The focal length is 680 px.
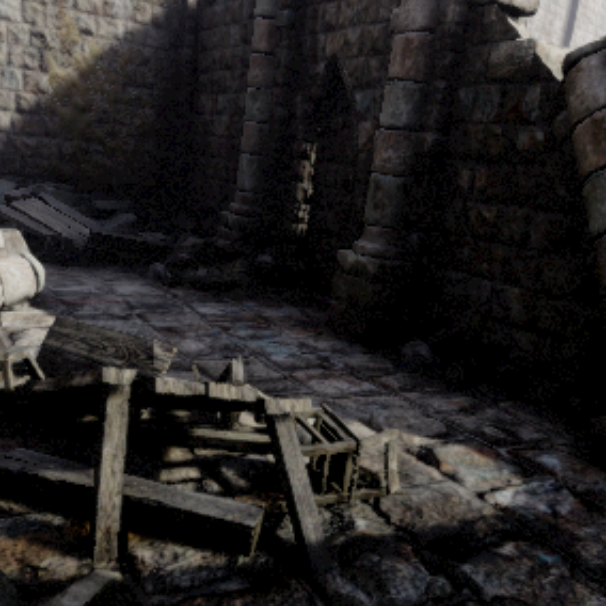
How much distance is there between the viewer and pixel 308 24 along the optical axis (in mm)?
12699

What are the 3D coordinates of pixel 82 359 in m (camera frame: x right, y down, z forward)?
(-2.19, 0.58, 6.76)

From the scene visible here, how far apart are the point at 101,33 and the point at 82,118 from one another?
2.00 metres

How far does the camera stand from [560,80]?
8.34m

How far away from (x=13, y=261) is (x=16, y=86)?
831cm

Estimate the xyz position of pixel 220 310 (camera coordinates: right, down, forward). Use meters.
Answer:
(-1.31, 0.16, 10.97)

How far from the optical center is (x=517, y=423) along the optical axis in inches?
285

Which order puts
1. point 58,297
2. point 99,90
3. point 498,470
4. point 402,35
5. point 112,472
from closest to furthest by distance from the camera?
point 112,472
point 498,470
point 402,35
point 58,297
point 99,90

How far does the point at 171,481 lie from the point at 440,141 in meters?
6.23

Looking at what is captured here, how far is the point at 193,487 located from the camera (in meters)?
5.03

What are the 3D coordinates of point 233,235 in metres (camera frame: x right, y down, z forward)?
(-1.37, -1.28, 13.72)

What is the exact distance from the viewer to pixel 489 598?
4044mm

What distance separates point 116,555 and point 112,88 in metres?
15.0

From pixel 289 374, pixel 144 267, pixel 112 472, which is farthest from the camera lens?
pixel 144 267

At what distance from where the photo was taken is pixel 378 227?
9.89m

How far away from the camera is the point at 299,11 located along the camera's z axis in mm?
12972

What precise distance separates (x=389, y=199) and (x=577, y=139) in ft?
9.94

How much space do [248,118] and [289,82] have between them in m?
1.05

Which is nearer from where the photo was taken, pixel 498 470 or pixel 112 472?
pixel 112 472

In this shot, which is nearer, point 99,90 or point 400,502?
point 400,502

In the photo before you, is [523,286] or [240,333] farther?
[240,333]

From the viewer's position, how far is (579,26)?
36.4 m

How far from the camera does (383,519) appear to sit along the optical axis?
486 cm
